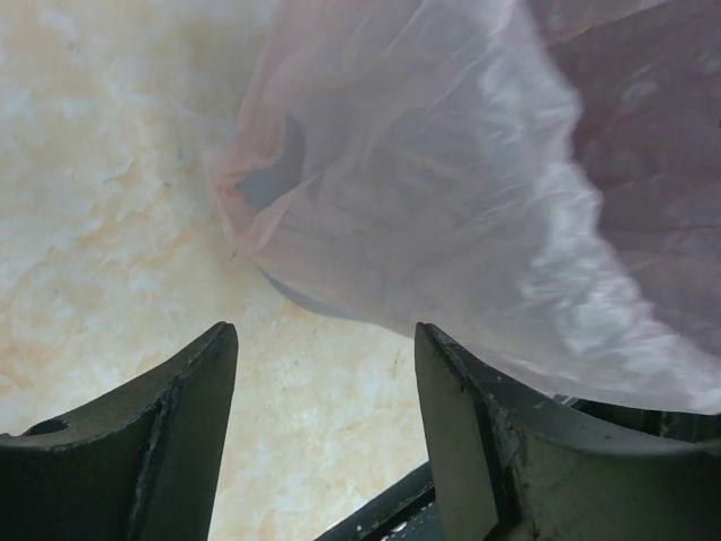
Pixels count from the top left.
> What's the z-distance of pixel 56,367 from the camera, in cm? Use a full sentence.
Seen from the camera, pixel 56,367 lies at a depth of 29.2 cm.
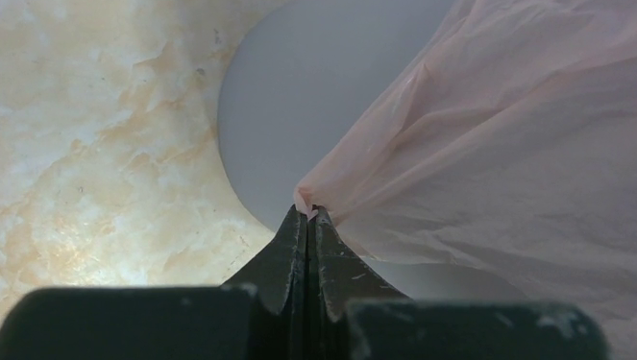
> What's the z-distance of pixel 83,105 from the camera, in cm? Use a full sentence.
Seen from the camera, pixel 83,105 lies at a depth of 22.9 cm.
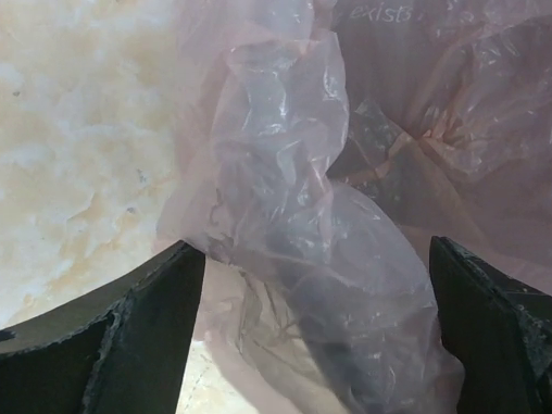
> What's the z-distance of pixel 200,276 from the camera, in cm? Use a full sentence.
Seen from the camera, pixel 200,276 lies at a depth of 14.3 cm.
